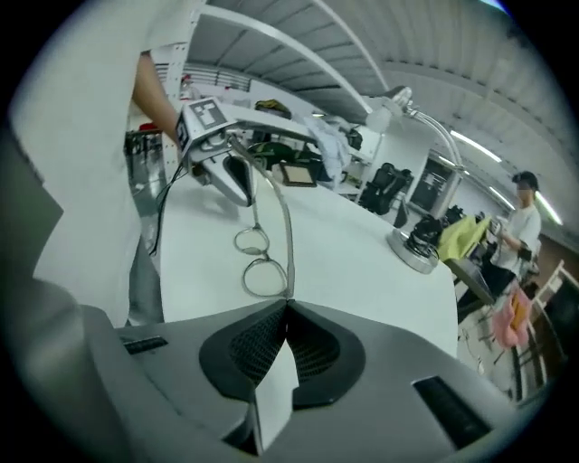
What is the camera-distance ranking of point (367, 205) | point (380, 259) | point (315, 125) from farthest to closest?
point (367, 205) > point (315, 125) > point (380, 259)

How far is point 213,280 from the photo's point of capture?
143mm

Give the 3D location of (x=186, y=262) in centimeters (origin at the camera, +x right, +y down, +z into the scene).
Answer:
(-13.4, 4.1, 15.1)

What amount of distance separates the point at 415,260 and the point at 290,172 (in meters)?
0.497

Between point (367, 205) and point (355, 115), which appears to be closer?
point (355, 115)

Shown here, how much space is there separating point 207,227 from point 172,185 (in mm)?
271

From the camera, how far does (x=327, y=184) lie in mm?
1353

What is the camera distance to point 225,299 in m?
0.129

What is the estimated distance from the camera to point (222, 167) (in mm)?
196

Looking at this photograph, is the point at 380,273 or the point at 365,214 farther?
the point at 365,214

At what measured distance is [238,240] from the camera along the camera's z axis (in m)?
0.208

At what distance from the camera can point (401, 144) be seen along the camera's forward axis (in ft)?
9.456

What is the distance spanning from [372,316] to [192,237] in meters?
0.281

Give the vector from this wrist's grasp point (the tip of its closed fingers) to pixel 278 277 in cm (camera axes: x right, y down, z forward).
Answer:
(-0.8, 0.6, 6.2)

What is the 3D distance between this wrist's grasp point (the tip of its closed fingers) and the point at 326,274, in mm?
103

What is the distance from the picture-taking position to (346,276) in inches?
7.66

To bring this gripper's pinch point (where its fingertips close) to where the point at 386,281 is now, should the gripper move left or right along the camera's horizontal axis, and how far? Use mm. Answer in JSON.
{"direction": "right", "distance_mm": 173}

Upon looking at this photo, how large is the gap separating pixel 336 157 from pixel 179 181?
950mm

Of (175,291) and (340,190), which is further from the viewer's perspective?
(340,190)

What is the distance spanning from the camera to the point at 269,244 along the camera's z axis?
0.216 meters

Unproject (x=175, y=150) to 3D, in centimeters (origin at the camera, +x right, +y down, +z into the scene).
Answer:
(-40.6, -28.7, 36.0)

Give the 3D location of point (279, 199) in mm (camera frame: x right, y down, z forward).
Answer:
(-29, -85, 359)

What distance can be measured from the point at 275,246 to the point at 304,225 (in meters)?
0.098

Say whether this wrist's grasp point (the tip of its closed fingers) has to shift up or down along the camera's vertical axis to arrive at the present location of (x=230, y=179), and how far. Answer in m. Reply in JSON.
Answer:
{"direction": "up", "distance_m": 0.136}

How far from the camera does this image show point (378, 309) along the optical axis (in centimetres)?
15.2

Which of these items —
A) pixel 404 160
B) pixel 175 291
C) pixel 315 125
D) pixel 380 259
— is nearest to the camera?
pixel 175 291

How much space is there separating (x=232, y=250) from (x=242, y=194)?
88mm
